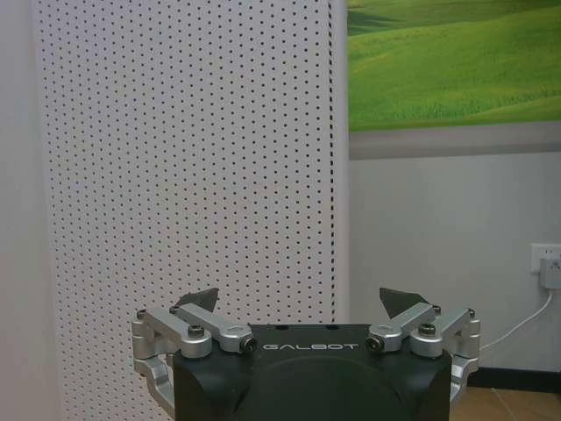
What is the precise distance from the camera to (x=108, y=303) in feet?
2.019

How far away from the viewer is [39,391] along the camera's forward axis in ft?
2.346

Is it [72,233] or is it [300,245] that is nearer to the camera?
[300,245]

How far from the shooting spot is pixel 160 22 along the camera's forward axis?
1.826 ft

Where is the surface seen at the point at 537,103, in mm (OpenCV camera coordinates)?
(707, -310, 938)

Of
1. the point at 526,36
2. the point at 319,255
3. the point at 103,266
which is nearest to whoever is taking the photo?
the point at 319,255

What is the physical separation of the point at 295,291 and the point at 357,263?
0.559 meters

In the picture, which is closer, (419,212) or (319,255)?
(319,255)

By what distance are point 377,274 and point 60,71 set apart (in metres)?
0.933

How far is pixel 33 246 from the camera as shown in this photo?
2.257 ft

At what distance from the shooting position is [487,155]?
97.3 centimetres

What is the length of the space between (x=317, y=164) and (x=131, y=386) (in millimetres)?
514

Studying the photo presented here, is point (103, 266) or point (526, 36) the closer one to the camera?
point (103, 266)

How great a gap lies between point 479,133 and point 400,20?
0.396 metres

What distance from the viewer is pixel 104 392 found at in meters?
0.631

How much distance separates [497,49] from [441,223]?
0.504 meters

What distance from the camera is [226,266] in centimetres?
57.1

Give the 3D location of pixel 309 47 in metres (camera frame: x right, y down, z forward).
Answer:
(0.044, -0.254, 0.519)

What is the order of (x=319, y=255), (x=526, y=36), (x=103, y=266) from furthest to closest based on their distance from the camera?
(x=526, y=36), (x=103, y=266), (x=319, y=255)

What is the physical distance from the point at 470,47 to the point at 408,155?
1.109 feet

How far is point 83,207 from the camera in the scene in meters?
0.609

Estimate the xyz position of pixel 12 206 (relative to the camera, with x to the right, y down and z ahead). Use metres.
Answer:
(-0.540, -0.018, 0.689)

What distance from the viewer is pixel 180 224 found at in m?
0.579
